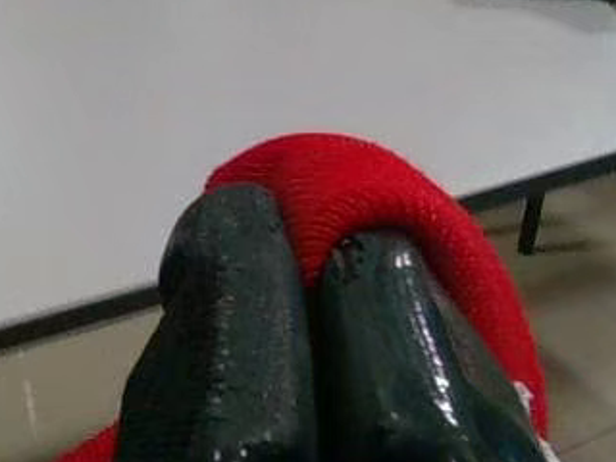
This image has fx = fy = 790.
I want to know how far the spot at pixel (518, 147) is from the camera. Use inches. 18.5in
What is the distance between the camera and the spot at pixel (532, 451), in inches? 2.6in
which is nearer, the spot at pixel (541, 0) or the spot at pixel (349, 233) the spot at pixel (349, 233)
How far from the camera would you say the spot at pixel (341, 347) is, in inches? 2.7in
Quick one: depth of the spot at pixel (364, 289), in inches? 2.9in
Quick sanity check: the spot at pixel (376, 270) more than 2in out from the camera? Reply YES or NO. YES
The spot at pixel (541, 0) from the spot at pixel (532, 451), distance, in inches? 28.2in
